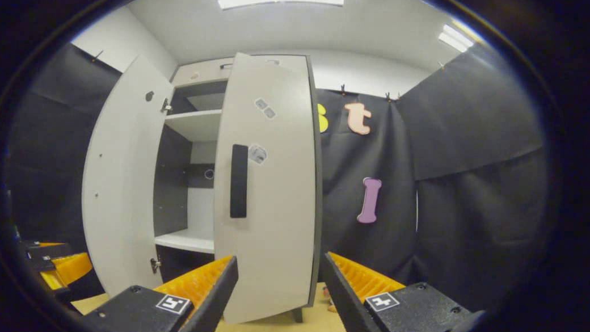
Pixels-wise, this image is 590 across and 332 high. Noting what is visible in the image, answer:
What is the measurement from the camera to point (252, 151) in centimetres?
39.4

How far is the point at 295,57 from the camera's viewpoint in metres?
0.582

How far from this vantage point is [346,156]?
1.046 m

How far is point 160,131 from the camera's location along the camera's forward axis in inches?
18.12

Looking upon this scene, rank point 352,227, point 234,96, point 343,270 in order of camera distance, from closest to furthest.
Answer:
point 343,270 < point 234,96 < point 352,227

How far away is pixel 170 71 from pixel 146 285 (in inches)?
71.26

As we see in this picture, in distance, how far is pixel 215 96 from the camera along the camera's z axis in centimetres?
61.7

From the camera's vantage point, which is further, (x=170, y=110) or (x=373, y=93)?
(x=373, y=93)

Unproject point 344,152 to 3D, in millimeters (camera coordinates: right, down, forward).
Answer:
(291, -91, 1049)

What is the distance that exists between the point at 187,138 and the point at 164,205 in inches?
13.22

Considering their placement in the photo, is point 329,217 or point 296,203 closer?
point 296,203

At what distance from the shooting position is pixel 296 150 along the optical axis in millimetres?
457

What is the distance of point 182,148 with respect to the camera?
636 millimetres

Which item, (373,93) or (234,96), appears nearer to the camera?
(234,96)

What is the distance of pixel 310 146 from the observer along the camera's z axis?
479 mm

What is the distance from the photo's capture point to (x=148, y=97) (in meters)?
0.364

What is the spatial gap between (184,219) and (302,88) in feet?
2.395

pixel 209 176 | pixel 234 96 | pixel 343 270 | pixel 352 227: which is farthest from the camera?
pixel 352 227

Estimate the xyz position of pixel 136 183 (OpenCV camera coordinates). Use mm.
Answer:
(-428, 38, 353)

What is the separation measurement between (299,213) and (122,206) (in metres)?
0.462

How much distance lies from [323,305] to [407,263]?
71.1 cm

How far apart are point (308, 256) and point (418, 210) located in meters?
0.947

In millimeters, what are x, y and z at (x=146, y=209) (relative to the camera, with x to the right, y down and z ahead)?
(-439, 135, 390)
